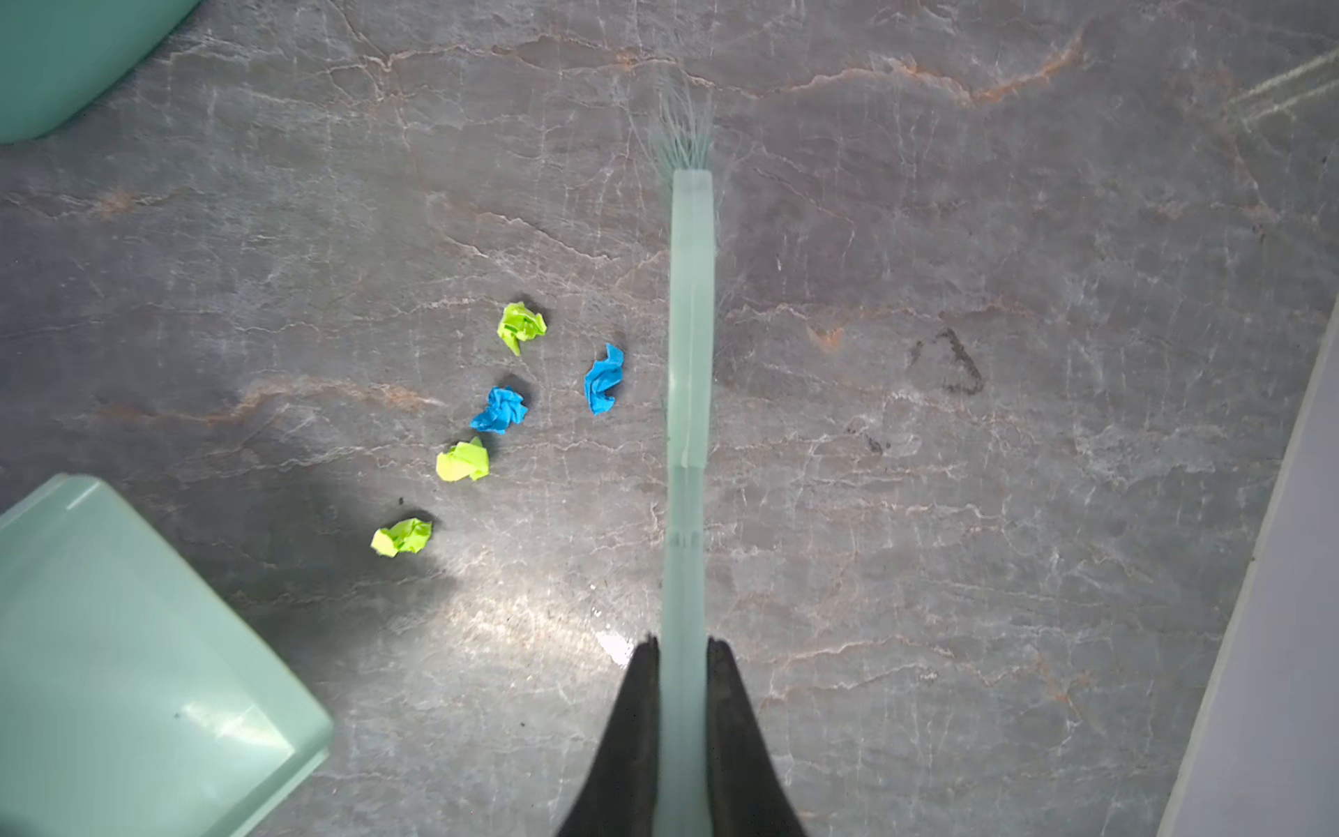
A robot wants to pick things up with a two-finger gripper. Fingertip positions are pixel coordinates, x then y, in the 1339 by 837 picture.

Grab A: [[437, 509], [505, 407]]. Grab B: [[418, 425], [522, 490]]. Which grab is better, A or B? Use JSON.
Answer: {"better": "B", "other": "blocked"}

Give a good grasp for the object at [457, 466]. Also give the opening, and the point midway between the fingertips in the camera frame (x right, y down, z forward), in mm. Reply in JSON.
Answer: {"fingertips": [[407, 455], [527, 462]], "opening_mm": 64, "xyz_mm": [-114, 28, 255]}

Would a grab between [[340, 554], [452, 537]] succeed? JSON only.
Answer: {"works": false, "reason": "slips"}

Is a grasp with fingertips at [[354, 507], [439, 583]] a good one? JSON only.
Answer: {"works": true}

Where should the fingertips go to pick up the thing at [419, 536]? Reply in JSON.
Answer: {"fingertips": [[384, 500], [416, 577]]}

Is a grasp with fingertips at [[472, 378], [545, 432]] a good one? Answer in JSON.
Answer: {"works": true}

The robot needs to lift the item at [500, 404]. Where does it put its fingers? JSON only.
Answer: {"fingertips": [[494, 368], [514, 449]]}

